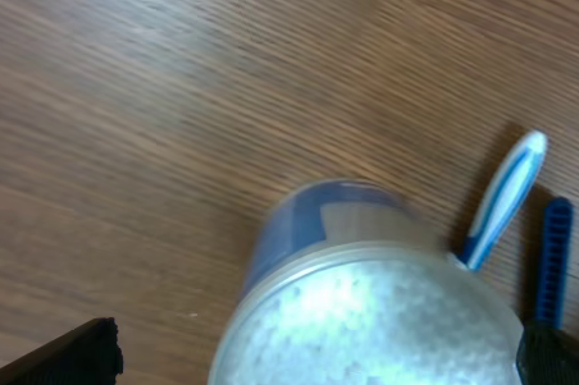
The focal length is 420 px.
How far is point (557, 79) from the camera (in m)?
0.166
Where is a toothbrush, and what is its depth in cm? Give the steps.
Position in the image: (515, 177)
Endpoints: (486, 190), (518, 209)
Size in the image = sqrt((518 - 486)^2 + (209 - 190)^2) = 37 px
Real size: about 1.5 cm
Distance = focal length * real size / size in the image = 420 * 1.5 / 37 = 17.0 cm
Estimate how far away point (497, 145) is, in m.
0.172
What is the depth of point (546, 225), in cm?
17.4
